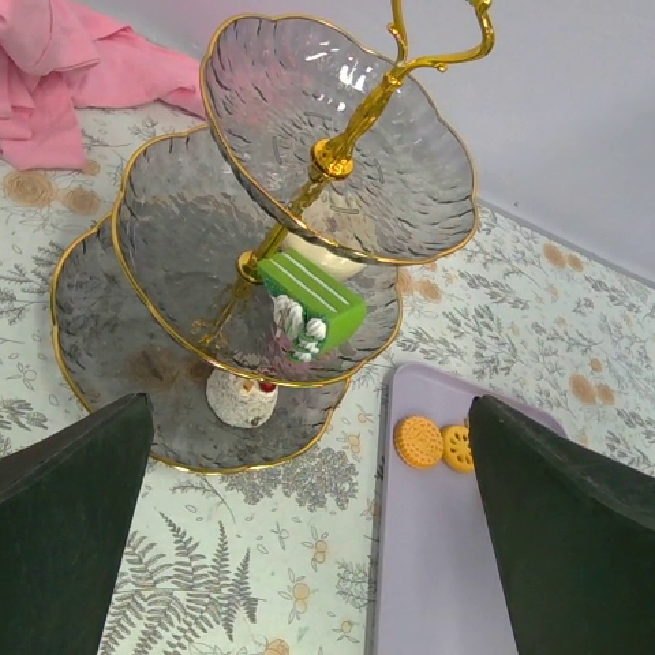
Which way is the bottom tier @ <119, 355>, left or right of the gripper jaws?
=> Left.
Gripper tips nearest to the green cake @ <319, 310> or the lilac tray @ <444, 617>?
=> The green cake.
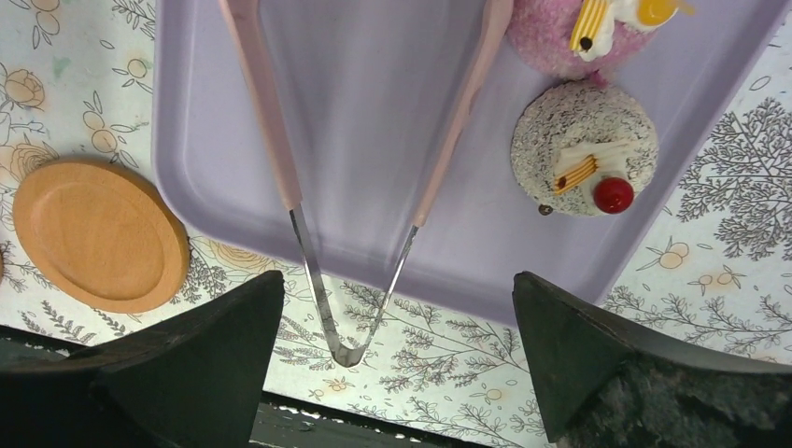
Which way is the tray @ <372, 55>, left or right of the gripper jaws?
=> Left.
